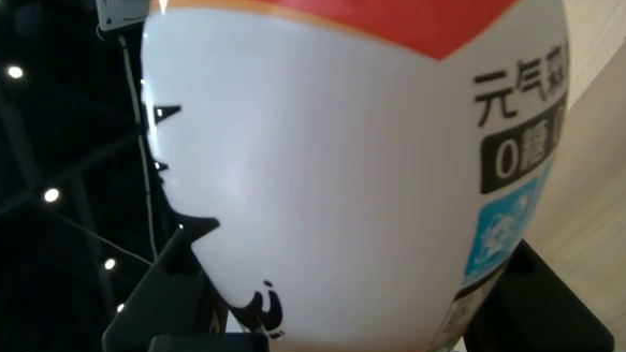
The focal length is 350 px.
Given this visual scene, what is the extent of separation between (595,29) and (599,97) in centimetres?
5.7

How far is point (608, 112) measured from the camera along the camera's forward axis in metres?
0.29

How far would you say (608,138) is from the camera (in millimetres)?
276

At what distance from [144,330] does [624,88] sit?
0.37 m

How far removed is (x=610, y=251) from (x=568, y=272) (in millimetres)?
39

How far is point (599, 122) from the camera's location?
29.7 centimetres

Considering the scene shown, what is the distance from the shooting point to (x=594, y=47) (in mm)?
310

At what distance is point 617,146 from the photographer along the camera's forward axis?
26.0 cm

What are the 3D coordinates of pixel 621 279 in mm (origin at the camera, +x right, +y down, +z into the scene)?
(181, 61, 206)

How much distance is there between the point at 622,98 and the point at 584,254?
0.435 feet

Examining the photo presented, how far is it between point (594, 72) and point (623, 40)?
3.0 centimetres

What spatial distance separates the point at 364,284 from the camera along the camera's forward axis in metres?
0.06

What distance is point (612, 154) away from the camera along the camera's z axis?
262mm

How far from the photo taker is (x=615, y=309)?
0.659 feet

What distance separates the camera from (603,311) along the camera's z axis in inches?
8.20

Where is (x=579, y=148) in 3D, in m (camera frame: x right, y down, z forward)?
(0.233, -0.024, 0.310)

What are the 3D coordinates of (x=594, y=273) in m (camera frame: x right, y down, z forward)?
(0.184, 0.064, 0.230)
